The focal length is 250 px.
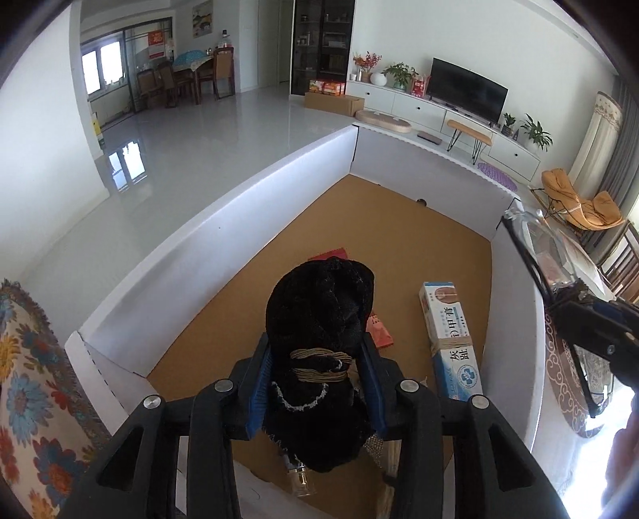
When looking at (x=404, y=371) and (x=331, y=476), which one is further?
(x=404, y=371)

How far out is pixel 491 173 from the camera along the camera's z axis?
1.821m

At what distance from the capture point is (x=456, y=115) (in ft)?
6.132

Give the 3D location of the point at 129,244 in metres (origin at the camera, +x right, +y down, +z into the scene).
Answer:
(-0.965, -0.170, 1.020)

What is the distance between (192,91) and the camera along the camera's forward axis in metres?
2.779

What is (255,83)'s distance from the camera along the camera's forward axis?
3.286m

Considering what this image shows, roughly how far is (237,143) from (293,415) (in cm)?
212.8

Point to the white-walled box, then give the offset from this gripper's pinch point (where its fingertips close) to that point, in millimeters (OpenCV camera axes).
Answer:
[224, 256], offset (-89, -56, 106)

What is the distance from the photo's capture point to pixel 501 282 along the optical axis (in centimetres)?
25.8

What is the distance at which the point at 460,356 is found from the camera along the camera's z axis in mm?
203

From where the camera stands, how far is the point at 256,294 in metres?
0.261

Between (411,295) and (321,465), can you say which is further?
(411,295)

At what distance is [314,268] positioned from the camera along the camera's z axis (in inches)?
4.55

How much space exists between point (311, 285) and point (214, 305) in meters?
0.174

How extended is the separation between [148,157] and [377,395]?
2484mm

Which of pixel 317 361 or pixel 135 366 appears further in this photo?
pixel 135 366

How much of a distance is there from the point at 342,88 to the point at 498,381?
122.39 inches

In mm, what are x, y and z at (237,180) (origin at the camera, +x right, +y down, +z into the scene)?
(-466, -597, 1393)
